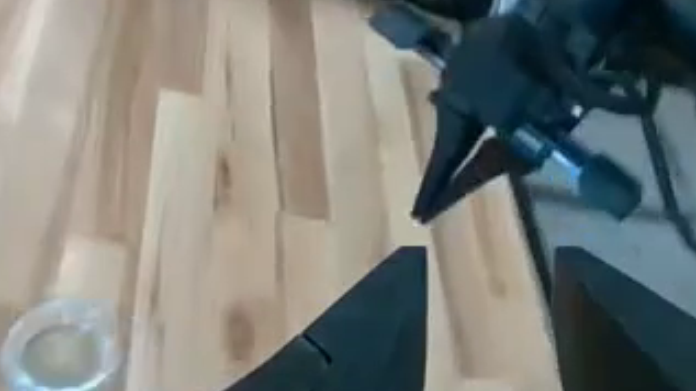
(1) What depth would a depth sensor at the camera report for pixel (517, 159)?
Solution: The estimated depth of pixel (517, 159) from the camera is 38.9 centimetres.
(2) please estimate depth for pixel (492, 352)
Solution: Pixel (492, 352) has a depth from the camera of 53.0 centimetres.
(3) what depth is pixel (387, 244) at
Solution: Pixel (387, 244) appears at a camera distance of 55.5 centimetres.
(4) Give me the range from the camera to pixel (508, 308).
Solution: The distance between the lens and pixel (508, 308) is 56.1 centimetres.
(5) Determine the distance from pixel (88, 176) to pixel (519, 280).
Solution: The straight-line distance between pixel (88, 176) and pixel (519, 280) is 33.6 centimetres.
